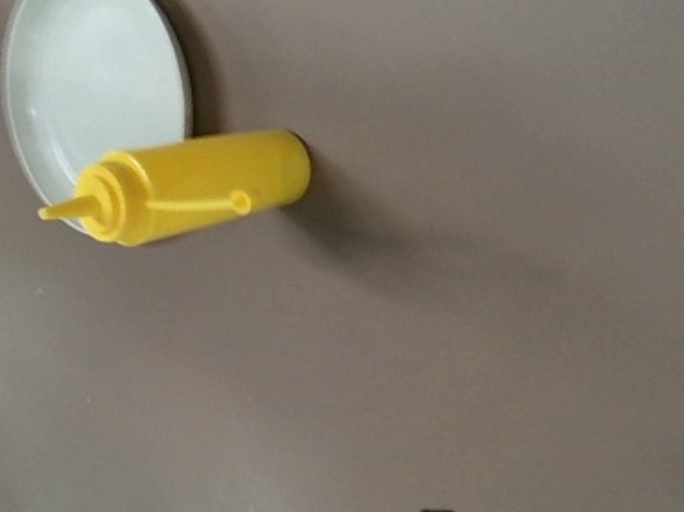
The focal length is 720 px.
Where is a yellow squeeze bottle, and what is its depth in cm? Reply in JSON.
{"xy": [137, 197], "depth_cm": 33.3}
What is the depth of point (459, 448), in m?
0.421
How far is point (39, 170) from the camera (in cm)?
58.0
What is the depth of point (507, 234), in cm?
37.3
